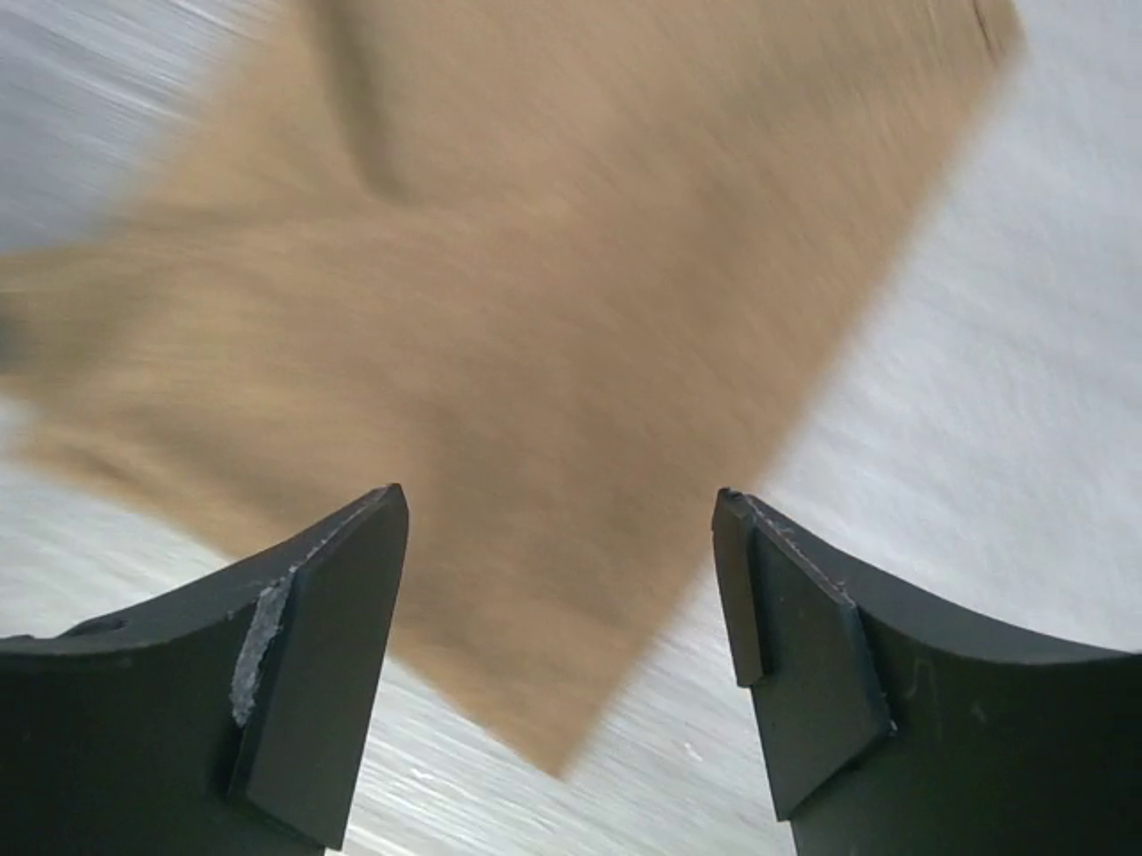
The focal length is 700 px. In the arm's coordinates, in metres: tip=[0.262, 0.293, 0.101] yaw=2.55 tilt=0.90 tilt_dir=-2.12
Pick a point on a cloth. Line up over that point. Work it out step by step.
Cloth: at (529, 263)
Spot straight below the gripper: (578, 487)
Gap right in the picture: about -0.017 m
Gap up in the picture: about 0.073 m
Picture right, in the arm's axes = (cos(yaw), sin(yaw)) = (cos(2.55), sin(2.55)) = (-0.830, 0.558)
Picture up, in the arm's axes = (-sin(yaw), cos(yaw)) = (-0.558, -0.830)
Move = gap right * picture right + gap up * picture up = -0.017 * (-0.830, 0.558) + 0.073 * (-0.558, -0.830) = (-0.027, -0.070) m
New position = tip + move = (0.262, 0.293) + (-0.027, -0.070) = (0.235, 0.223) m
Distance to move = sqrt((-0.027)^2 + (-0.070)^2) = 0.075 m
Lined up already (within 0.02 m)? 0.075 >= 0.02, so no
